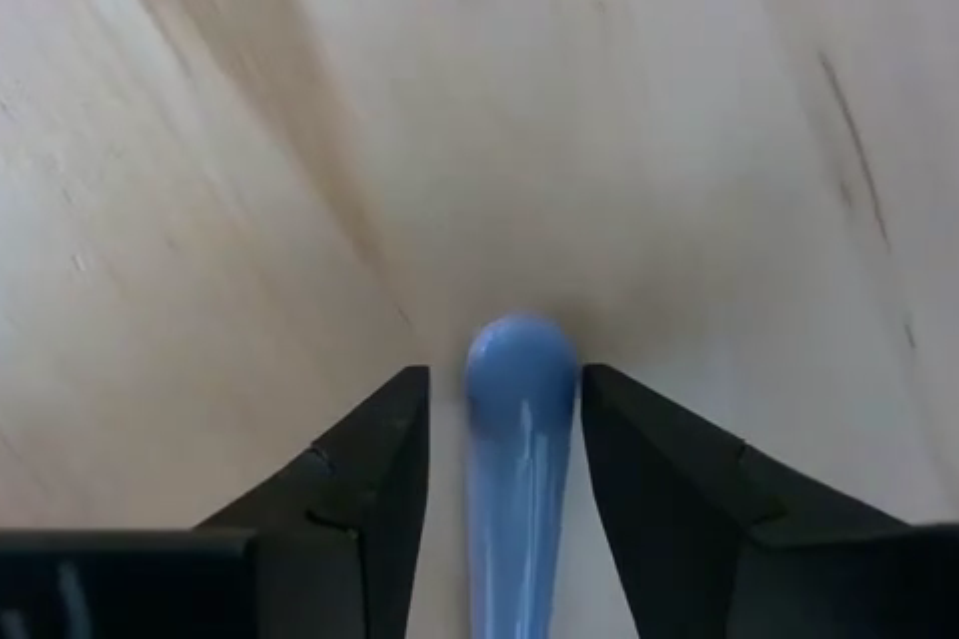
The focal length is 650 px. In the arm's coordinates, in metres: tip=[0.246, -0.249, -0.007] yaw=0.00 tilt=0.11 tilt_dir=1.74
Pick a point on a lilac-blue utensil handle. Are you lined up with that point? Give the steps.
Lilac-blue utensil handle: pixel (521, 443)
Going straight down, the gripper lands at: (512, 394)
Offset right in the image: about 0.002 m
Offset up in the image: about -0.009 m
Image right, in the arm's axes = (cos(yaw), sin(yaw)) = (cos(0.00), sin(0.00)) = (1.000, 0.000)
Image up, in the arm's axes = (-sin(yaw), cos(yaw)) = (0.000, 1.000)
Move = offset right * image right + offset up * image up = 0.002 * (1.000, 0.000) + (-0.009) * (0.000, 1.000) = (0.002, -0.009) m
New position = tip + move = (0.246, -0.249) + (0.002, -0.009) = (0.248, -0.258) m
Length of the move = sqrt(0.002^2 + (-0.009)^2) = 0.009 m
Lined up (within 0.02 m)? 0.009 < 0.02, so yes
